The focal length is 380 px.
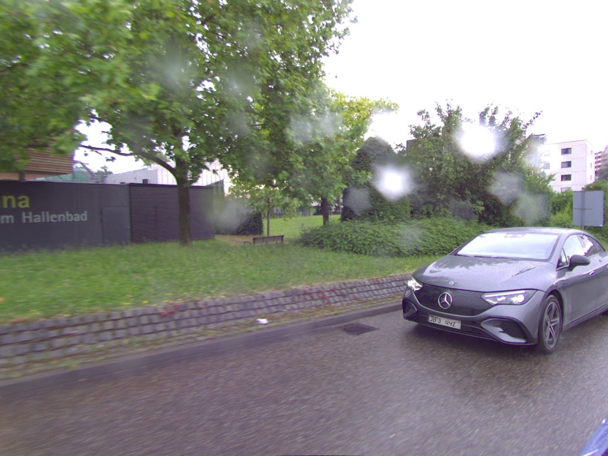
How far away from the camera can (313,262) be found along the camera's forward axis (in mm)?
8370

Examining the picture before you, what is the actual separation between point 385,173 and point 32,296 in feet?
29.9

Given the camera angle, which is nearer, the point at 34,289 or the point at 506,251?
the point at 34,289

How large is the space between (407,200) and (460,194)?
7.76ft

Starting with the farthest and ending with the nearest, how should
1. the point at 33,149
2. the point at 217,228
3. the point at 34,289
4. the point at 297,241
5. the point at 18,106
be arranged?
1. the point at 217,228
2. the point at 33,149
3. the point at 297,241
4. the point at 18,106
5. the point at 34,289

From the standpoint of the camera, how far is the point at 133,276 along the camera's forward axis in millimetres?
5439

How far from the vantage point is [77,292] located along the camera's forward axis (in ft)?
15.9

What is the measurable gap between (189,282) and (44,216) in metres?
15.8

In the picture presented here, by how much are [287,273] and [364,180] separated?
14.0ft

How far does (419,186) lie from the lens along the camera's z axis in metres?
13.5

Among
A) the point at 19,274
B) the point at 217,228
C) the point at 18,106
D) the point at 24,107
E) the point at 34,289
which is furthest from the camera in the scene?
the point at 217,228

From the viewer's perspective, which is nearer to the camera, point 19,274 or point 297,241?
point 19,274

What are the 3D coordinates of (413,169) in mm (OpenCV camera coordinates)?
(4333, -2228, 14669)

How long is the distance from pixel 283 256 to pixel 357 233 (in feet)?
8.19

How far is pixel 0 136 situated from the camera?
8.10m

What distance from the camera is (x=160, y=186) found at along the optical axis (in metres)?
22.0

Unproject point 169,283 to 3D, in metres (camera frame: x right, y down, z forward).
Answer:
(-1.98, 0.79, 5.67)

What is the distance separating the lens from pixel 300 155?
9.95 m

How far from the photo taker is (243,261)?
7.62 metres

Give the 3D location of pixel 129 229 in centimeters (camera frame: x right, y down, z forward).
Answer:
(-935, 6, 2076)

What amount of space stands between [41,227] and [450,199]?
17.9 metres

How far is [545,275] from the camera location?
4.46m

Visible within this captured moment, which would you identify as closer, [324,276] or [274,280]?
[274,280]
